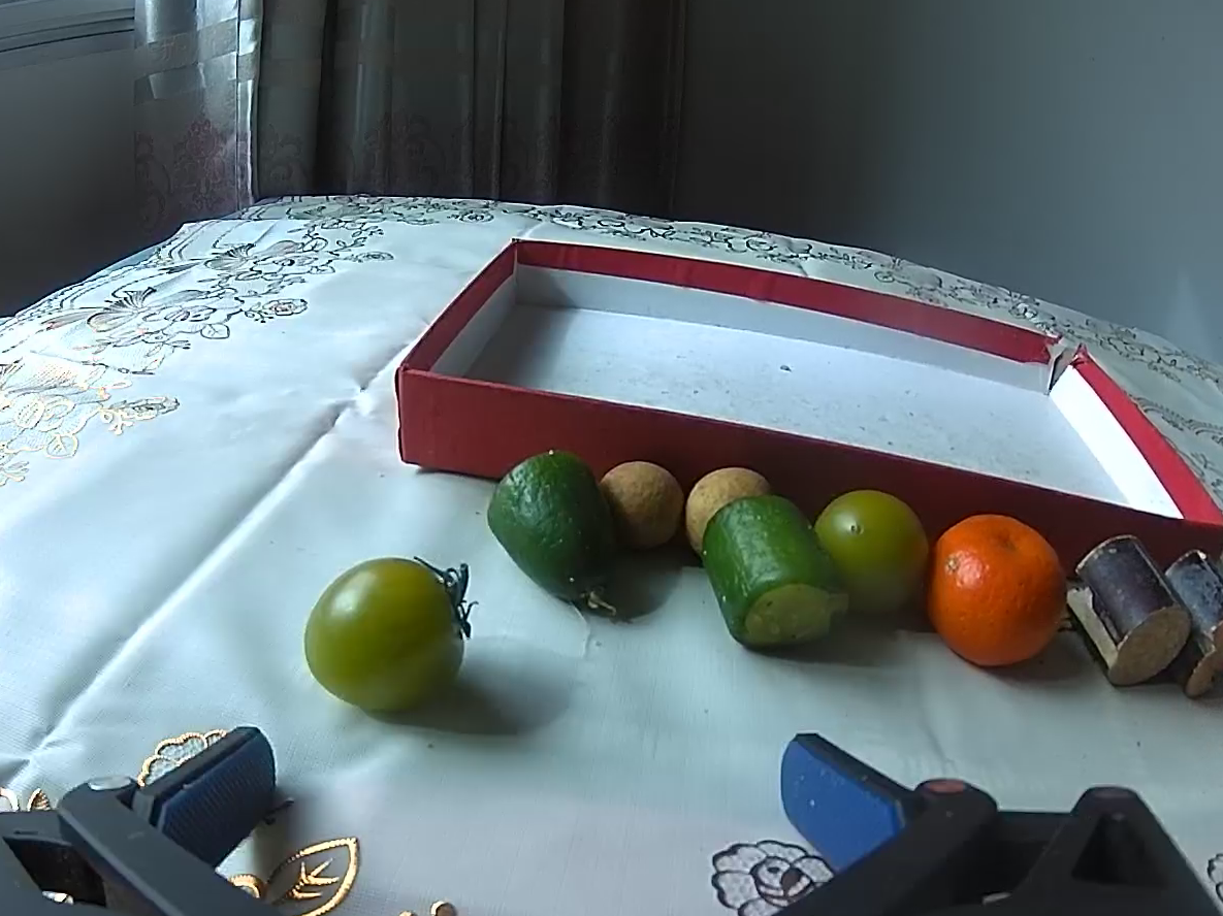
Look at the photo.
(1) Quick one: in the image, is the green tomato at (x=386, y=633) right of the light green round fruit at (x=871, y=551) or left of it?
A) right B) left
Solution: B) left
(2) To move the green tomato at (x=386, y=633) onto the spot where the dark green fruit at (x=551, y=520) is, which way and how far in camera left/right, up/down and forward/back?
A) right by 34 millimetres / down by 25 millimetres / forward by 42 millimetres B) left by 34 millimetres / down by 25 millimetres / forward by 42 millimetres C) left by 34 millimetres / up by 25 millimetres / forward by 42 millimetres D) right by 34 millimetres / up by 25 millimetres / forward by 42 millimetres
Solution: D) right by 34 millimetres / up by 25 millimetres / forward by 42 millimetres
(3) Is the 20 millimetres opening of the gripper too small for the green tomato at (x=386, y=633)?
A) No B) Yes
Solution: B) Yes
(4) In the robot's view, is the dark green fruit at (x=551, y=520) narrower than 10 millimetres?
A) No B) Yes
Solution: A) No
